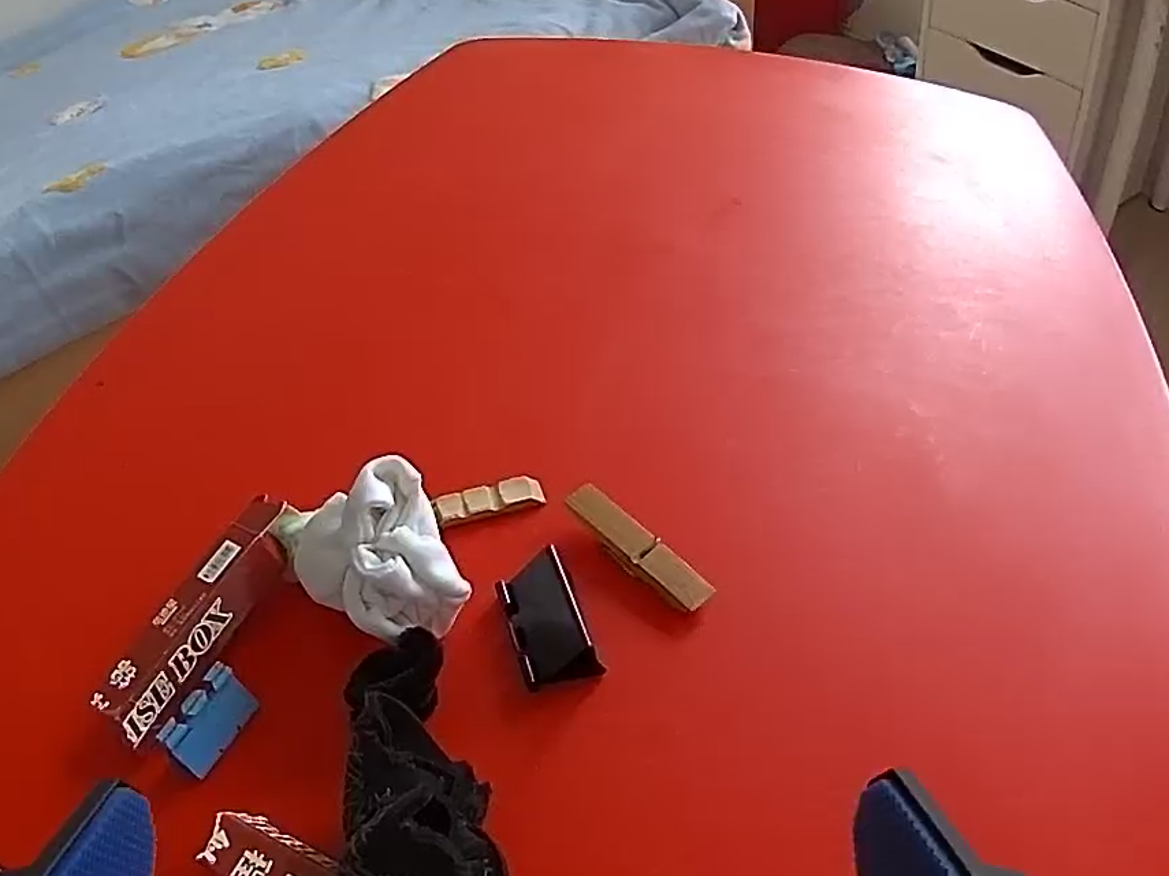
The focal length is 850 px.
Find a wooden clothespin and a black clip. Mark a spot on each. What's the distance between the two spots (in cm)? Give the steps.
Wooden clothespin: pixel (639, 548), depth ≈ 27.4 cm
Black clip: pixel (547, 621), depth ≈ 25.6 cm
Difference in the image plane ≈ 3.8 cm
Depth difference = 27.4 − 25.6 = 1.8 cm
Straight-line distance = √(difference in the image plane² + depth difference²) = √(3.8² + 1.8²) = 4.2 cm
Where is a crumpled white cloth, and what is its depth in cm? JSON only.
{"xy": [382, 559], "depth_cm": 24.6}
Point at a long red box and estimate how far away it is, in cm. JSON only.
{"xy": [183, 641], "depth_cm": 25.6}
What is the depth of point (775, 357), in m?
0.34
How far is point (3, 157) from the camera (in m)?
0.85
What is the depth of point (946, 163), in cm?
46.2
